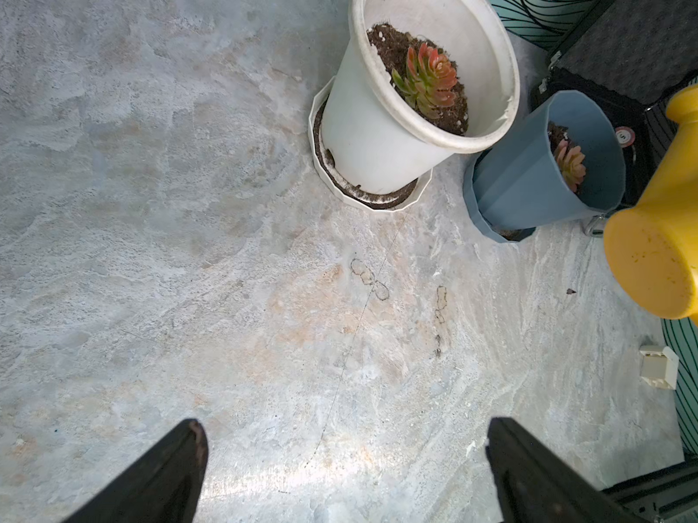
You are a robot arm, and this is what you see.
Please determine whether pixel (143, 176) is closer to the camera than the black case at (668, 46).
yes

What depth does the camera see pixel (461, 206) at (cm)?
That's 41.4 cm.

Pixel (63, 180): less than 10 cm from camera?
no

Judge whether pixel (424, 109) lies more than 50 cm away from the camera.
no

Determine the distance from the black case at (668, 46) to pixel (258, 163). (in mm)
Around 684 mm.

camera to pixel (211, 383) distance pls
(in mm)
The camera is 263 mm from pixel (211, 383).

